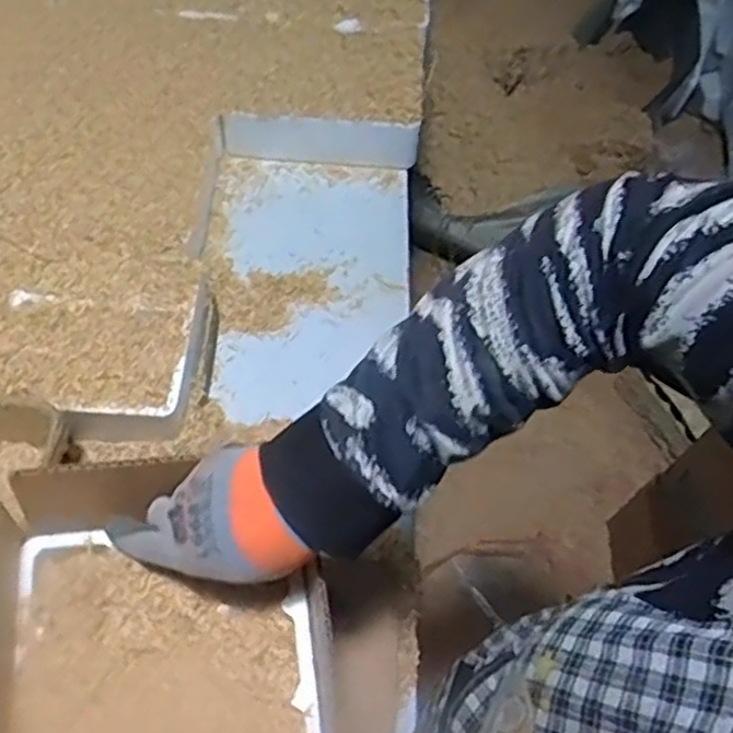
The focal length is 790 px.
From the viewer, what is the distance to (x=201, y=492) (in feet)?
1.501

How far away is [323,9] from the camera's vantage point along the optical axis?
1.048 metres

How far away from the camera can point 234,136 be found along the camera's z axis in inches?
38.17

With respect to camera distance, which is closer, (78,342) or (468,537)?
(78,342)

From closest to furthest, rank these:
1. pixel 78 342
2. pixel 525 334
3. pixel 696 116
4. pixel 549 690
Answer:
pixel 549 690 < pixel 525 334 < pixel 78 342 < pixel 696 116

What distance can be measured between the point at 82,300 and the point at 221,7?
485mm

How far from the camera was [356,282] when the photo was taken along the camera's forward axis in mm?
911

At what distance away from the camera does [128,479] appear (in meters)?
0.515

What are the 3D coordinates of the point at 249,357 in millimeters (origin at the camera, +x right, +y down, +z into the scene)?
(-127, -10, 854)

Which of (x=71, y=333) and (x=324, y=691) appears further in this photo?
(x=71, y=333)

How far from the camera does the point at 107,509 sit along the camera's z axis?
524 mm

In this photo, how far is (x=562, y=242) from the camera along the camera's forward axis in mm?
411

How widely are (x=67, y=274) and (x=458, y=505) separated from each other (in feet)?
3.270

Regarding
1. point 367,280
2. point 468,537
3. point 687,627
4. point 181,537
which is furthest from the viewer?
point 468,537

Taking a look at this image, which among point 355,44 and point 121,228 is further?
point 355,44

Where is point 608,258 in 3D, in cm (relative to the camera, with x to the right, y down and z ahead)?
(12.1, -5.4, 39.1)

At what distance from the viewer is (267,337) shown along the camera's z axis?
34.16 inches

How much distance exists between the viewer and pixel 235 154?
38.83 inches

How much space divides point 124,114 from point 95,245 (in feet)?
0.639

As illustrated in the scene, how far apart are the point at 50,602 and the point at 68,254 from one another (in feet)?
1.391

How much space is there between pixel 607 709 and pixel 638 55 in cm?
206.3

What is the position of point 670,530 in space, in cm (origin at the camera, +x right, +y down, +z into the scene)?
(49.1, 26.5, 127.1)

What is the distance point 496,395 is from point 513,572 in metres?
1.203
